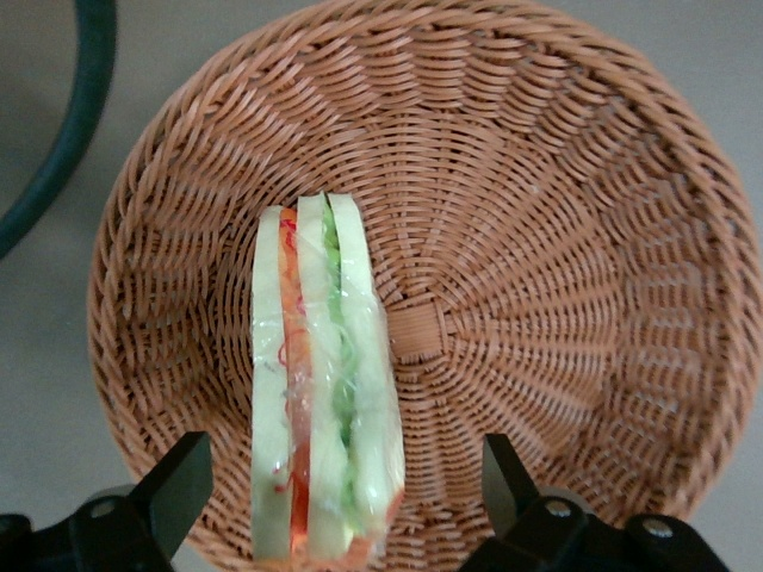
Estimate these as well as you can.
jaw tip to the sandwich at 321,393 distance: 2 centimeters.
